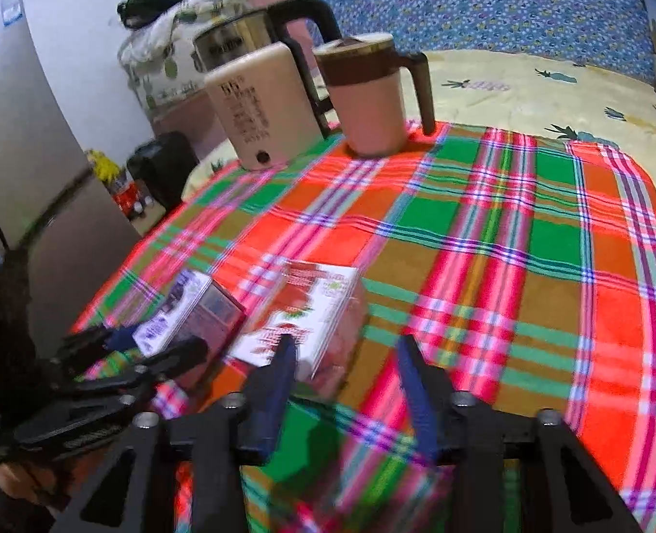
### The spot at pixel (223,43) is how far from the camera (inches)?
About 10.8 inches from the camera.

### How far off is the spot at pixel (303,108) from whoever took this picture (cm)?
Estimated at 35.7 centimetres.

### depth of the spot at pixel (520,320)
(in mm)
The depth is 146 millimetres.

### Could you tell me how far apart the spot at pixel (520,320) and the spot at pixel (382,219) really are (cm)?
Close to 13.6 centimetres.

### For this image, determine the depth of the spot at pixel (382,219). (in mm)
About 242 millimetres from the camera.

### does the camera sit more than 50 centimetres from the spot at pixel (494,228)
no

